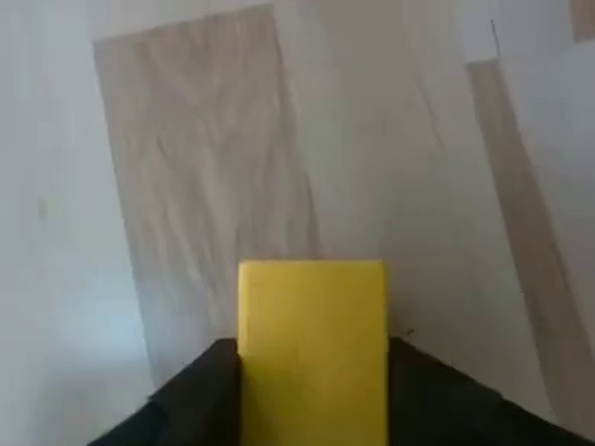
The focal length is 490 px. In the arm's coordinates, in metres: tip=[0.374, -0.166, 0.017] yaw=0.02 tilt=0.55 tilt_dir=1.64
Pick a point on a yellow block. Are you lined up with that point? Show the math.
Yellow block: pixel (311, 339)
Where the gripper would land: (306, 363)
Error right in the picture ≈ 0.000 m
Error up in the picture ≈ 0.005 m
Picture right, in the arm's axes = (cos(yaw), sin(yaw)) = (cos(0.02), sin(0.02)) = (1.000, 0.020)
Picture up, in the arm's axes = (-sin(yaw), cos(yaw)) = (-0.020, 1.000)
Move = error right × picture right + error up × picture up = 0.000 × (1.000, 0.020) + 0.005 × (-0.020, 1.000) = (0.000, 0.005) m
New position = tip + move = (0.374, -0.166) + (0.000, 0.005) = (0.374, -0.161) m
Length of the move = √(0.000² + 0.005²) = 0.005 m
Lined up (within 0.02 m)? 0.005 < 0.02, so yes
